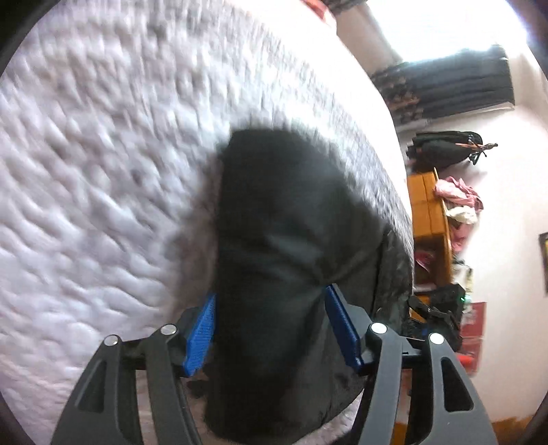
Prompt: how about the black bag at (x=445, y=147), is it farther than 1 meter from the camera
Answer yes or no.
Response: Yes

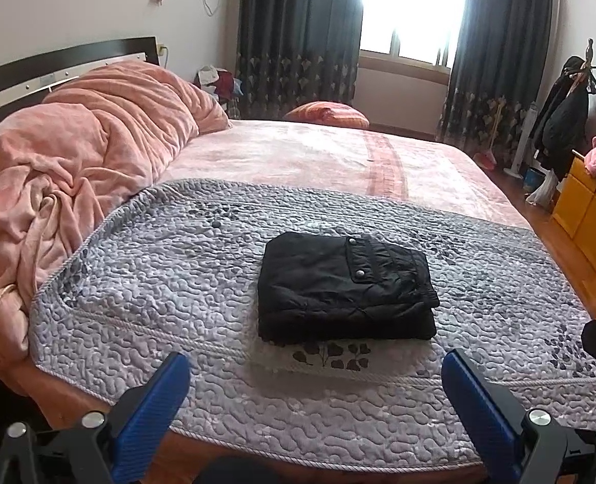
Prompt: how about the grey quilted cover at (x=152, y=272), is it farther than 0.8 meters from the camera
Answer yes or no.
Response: No

